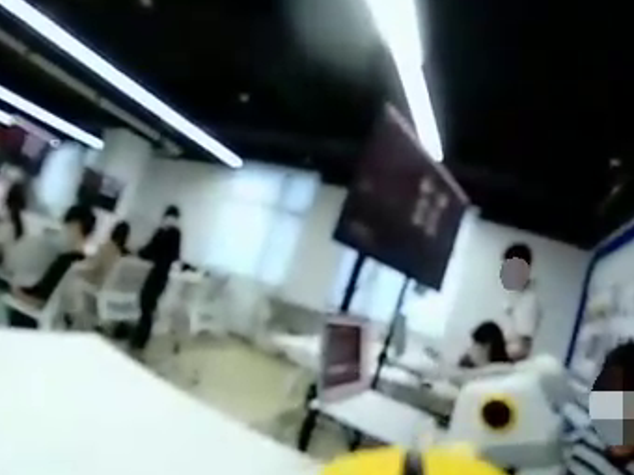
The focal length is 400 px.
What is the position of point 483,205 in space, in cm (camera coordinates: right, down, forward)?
(197.6, -40.2, 436.9)

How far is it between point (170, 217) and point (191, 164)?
98.84 inches

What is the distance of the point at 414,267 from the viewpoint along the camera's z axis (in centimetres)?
108.9

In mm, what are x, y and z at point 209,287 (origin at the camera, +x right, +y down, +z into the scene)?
(-968, 424, 3383)

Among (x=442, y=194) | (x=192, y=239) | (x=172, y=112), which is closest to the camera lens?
(x=442, y=194)

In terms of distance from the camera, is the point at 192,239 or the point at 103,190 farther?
the point at 192,239

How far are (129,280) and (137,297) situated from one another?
0.180 metres

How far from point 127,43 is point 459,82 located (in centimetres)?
338.5

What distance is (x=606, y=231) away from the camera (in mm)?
3316

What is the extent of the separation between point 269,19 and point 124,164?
152.30 inches

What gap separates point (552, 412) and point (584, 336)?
12.453ft

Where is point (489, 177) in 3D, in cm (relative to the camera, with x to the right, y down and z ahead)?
(176.4, -64.8, 375.5)

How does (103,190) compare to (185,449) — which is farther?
(103,190)

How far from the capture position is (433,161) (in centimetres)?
106.3

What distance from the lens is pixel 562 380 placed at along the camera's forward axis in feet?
0.701

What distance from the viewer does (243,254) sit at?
511.0cm

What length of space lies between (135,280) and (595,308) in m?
4.171

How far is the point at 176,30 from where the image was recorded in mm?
3135

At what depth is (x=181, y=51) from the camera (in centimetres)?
349.2

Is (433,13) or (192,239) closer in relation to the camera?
(433,13)

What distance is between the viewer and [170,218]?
357.7cm

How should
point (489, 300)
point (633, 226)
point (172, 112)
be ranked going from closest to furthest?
point (633, 226), point (489, 300), point (172, 112)

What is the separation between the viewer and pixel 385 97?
3370 millimetres
